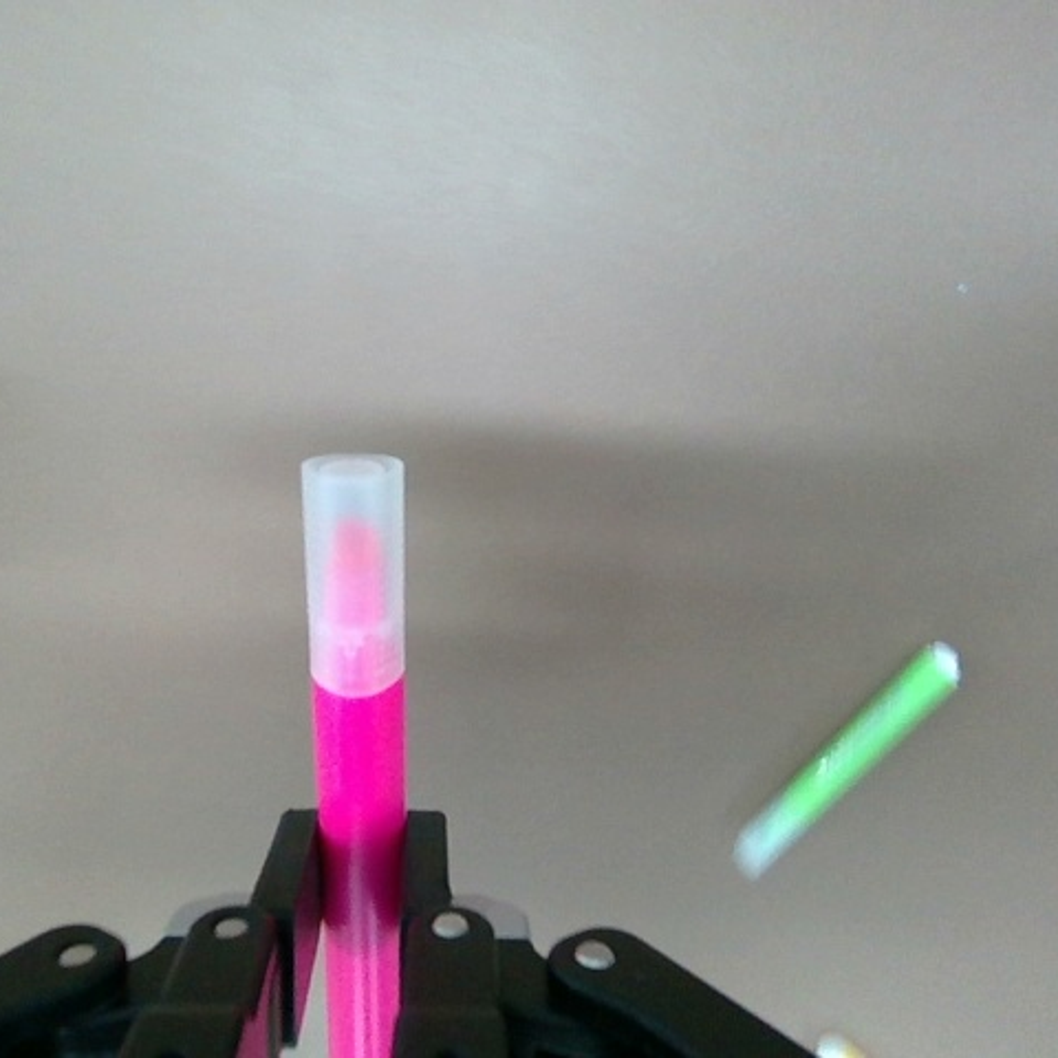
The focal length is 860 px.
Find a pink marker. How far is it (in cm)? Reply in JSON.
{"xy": [351, 490], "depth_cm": 12.7}
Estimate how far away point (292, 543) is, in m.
0.38
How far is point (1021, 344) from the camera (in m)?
0.33
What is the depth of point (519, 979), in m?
0.11
